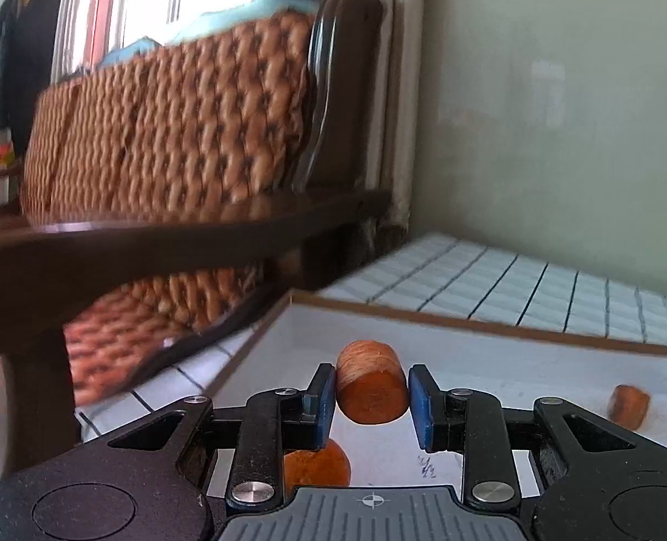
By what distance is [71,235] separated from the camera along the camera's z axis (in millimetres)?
244

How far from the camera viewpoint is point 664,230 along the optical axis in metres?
0.452

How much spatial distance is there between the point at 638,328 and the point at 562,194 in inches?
10.01

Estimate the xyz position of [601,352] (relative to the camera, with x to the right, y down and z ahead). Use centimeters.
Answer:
(19.6, 6.1, 25.0)

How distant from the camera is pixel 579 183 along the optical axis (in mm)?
521

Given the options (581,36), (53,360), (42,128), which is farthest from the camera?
(42,128)

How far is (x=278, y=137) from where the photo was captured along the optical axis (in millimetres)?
555

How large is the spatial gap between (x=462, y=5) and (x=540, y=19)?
0.133m

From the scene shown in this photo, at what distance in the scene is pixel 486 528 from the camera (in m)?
0.049

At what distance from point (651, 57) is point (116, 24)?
1.866 metres

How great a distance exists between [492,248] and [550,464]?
1.986 ft

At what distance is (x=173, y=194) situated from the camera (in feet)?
2.194

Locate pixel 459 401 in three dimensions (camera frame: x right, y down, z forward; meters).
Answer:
(0.032, 0.034, 0.098)

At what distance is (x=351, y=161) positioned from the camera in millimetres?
619

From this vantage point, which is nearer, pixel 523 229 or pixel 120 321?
pixel 523 229

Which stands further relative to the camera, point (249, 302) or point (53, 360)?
point (249, 302)

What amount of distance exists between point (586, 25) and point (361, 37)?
34.9 centimetres

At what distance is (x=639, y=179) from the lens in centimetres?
46.1

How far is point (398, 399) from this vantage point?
0.407 feet

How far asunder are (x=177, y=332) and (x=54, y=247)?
42.1 cm

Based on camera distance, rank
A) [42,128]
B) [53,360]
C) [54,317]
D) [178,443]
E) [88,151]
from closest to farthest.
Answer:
1. [178,443]
2. [54,317]
3. [53,360]
4. [88,151]
5. [42,128]

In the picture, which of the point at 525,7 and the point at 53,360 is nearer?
the point at 53,360

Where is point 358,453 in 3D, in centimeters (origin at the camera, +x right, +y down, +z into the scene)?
(1.2, 10.4, 21.6)
